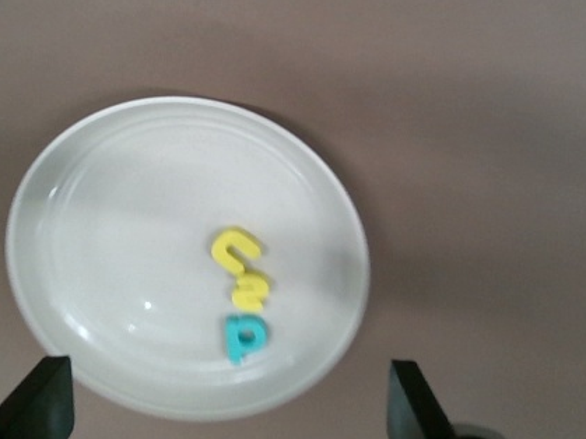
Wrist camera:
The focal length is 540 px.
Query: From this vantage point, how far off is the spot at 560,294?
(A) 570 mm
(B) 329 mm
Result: (B)
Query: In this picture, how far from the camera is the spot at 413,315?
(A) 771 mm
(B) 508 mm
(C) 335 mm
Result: (C)
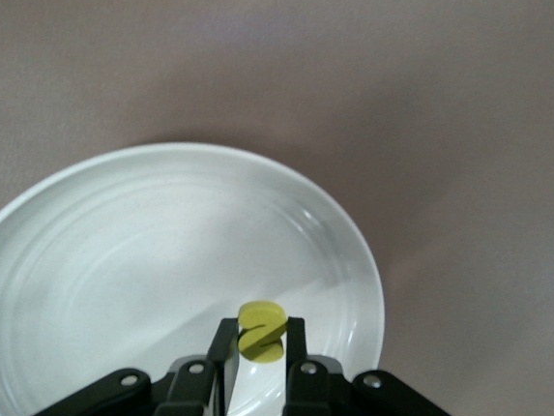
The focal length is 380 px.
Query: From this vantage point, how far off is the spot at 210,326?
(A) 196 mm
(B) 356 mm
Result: (A)
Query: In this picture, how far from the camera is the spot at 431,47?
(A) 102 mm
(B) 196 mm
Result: (B)
